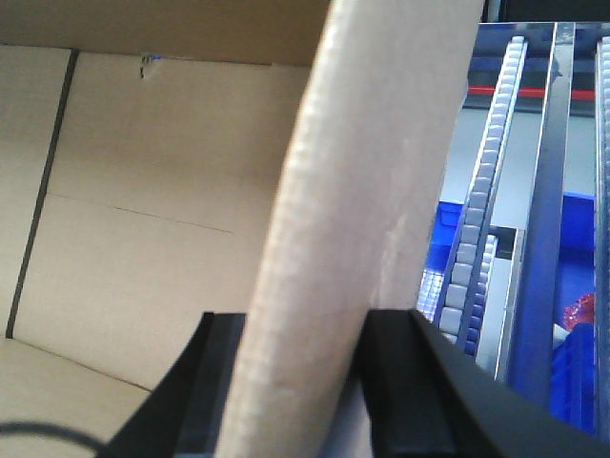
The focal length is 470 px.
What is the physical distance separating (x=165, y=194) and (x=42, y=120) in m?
0.150

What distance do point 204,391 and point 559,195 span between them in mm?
661

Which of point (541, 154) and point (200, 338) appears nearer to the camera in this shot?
point (200, 338)

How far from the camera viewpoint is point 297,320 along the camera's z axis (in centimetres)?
7.0

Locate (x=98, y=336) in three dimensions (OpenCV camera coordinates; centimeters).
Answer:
(-16.1, 9.6, 37.1)

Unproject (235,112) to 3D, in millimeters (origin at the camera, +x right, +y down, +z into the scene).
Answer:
(-51, -77, 354)

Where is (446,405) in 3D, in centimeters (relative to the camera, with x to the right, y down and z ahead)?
(2.4, 3.2, 7.9)

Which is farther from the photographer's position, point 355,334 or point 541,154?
point 541,154

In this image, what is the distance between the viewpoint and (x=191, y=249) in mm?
354

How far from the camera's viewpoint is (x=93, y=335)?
37.4 cm

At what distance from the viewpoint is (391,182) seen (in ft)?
0.334

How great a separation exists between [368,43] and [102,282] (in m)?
0.356

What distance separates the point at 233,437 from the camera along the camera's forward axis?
6.8 cm

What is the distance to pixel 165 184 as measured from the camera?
37.1cm

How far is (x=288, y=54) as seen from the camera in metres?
0.324

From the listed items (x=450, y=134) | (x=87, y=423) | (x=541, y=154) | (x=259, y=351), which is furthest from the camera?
(x=541, y=154)

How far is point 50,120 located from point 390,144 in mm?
409

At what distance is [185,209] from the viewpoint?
0.361 m

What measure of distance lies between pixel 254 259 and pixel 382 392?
0.261m

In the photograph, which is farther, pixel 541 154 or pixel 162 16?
pixel 541 154

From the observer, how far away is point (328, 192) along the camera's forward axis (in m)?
0.072

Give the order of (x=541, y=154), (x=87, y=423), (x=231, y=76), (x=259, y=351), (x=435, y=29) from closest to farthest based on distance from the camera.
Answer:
(x=259, y=351)
(x=435, y=29)
(x=87, y=423)
(x=231, y=76)
(x=541, y=154)

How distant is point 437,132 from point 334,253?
89mm
